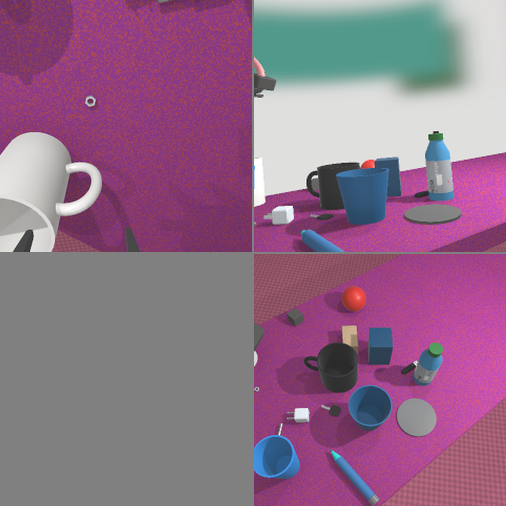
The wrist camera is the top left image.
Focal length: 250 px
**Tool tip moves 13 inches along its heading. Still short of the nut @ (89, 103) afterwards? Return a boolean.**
false

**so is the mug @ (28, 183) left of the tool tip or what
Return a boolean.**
true

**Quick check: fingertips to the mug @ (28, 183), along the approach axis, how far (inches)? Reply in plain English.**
Approx. 3.4 inches.

